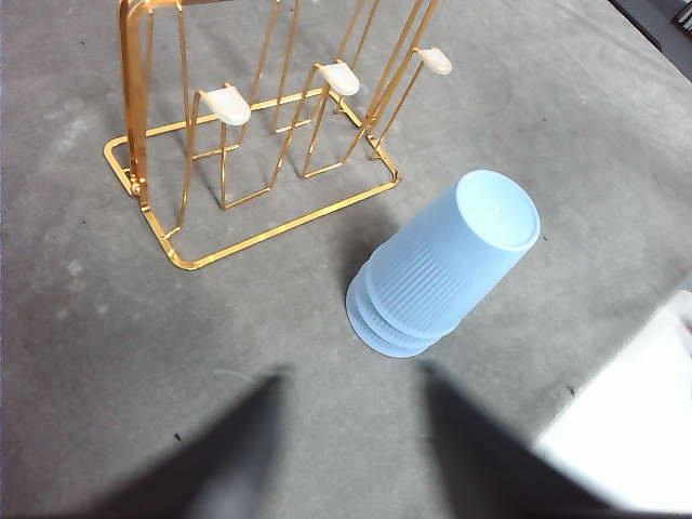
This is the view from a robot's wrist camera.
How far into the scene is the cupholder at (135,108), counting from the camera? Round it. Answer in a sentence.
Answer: The cupholder at (135,108) sits about 31 cm away.
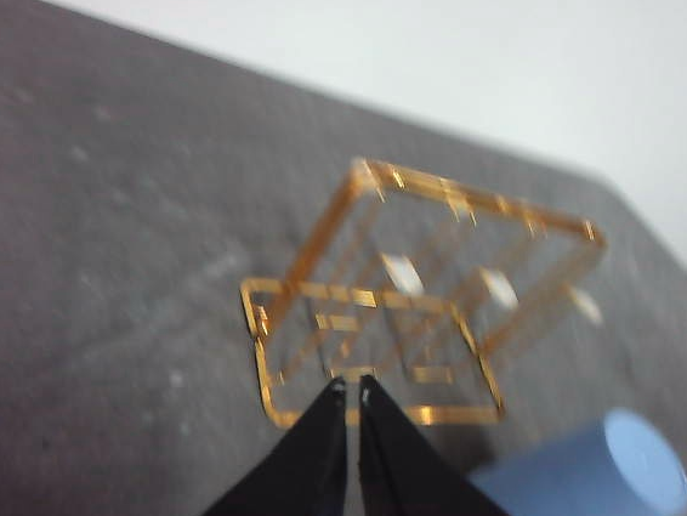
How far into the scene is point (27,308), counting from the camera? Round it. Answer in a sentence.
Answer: Point (27,308) sits about 37 cm away.
